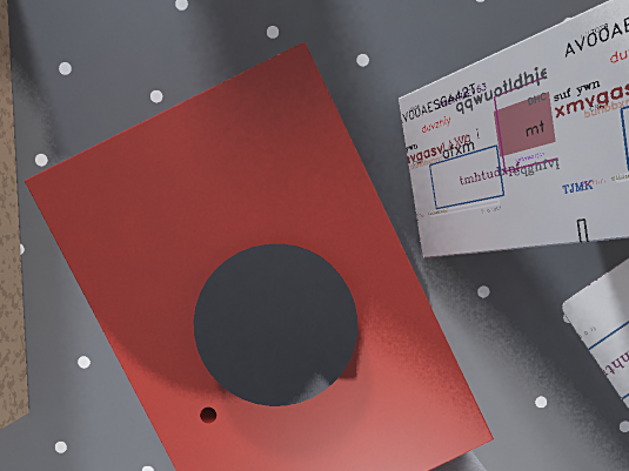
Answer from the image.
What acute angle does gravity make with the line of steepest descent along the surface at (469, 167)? roughly 37°
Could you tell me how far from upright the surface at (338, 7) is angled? roughly 90°
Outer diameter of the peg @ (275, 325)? roughly 4.5 centimeters
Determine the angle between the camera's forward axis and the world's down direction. roughly 1°
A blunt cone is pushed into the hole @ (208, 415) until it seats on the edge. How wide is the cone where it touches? roughly 0.5 centimeters
